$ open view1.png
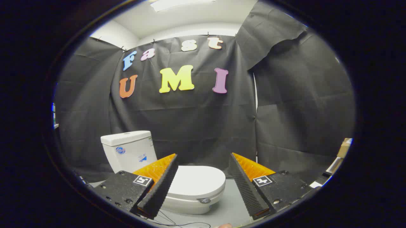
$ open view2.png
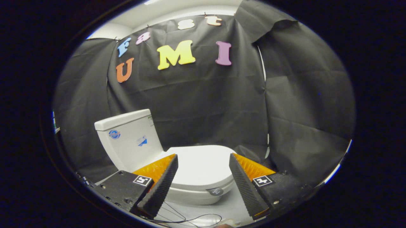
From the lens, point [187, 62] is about 833 mm away.
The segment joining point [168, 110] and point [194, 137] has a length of 437 mm.
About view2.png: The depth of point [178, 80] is 894 mm.
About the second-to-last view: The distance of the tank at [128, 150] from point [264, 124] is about 1004 mm.
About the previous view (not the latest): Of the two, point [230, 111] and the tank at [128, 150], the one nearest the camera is the tank at [128, 150].
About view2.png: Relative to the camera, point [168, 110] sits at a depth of 1010 mm.
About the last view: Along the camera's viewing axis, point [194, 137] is 1112 mm out.
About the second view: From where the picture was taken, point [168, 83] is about 904 mm away.
